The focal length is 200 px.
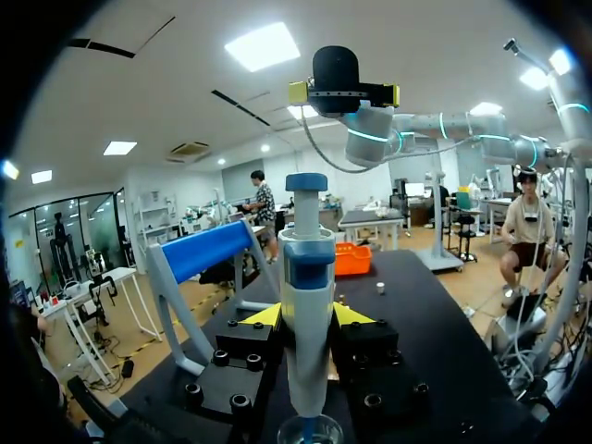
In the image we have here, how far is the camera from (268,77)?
1819mm

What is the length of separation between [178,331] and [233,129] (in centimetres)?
347.5

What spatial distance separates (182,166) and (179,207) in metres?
1.13

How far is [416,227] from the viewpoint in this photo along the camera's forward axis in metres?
4.60

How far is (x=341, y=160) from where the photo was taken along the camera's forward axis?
16.911 ft

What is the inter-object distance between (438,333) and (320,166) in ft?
17.70

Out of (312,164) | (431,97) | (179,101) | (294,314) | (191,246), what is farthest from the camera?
(312,164)

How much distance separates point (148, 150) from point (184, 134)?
3.092ft

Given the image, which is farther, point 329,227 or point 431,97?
point 329,227

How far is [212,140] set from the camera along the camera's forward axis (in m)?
3.46

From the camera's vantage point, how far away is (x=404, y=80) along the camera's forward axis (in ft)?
6.38

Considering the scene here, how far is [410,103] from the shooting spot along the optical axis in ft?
8.71

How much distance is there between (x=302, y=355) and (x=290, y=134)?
14.877 feet

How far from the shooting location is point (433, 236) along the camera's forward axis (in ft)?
11.69

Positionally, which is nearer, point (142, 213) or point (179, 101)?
point (179, 101)

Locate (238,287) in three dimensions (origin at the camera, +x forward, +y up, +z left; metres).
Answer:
(0.547, -0.165, 0.202)

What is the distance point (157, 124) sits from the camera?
2013 millimetres

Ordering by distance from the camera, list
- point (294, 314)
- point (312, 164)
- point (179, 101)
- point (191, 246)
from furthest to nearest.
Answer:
point (312, 164) > point (179, 101) > point (191, 246) > point (294, 314)

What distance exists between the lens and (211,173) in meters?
5.88

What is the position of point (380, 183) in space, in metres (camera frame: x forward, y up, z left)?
(5.093, 1.347, -2.077)

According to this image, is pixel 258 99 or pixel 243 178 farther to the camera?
pixel 243 178

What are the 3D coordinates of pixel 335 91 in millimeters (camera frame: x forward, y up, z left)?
(214, 190, -39)

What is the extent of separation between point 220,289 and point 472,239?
4.69 m
